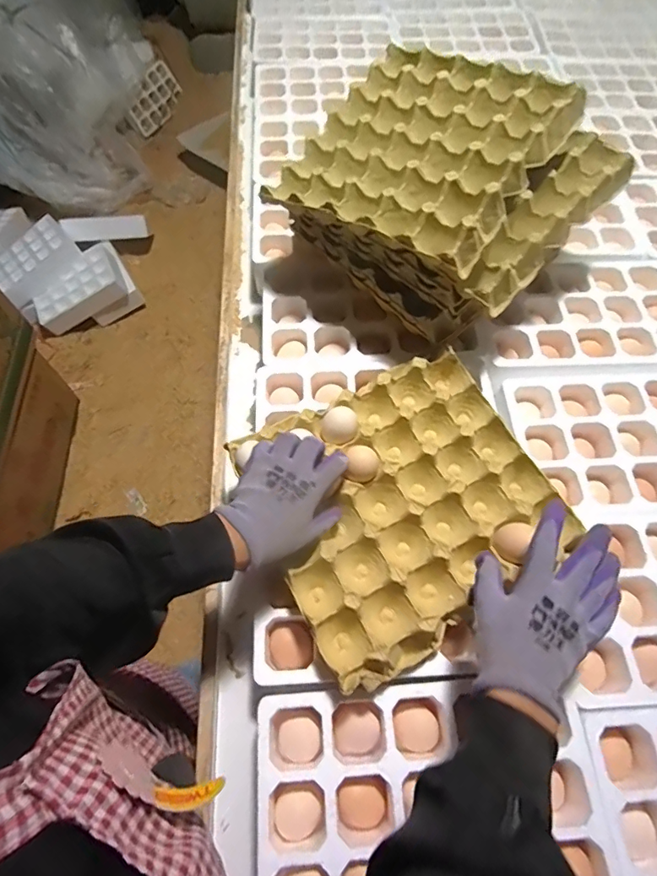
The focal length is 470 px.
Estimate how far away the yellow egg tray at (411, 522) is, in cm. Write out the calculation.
Edge pixels: (292, 412), (411, 671)
True size ~ 30.9 cm
Size in pixels = sqrt((411 - 292)**2 + (671 - 412)**2) = 285 px
Depth = focal length * true size / size in pixels = 470 * 30.9 / 285 = 51.0 cm
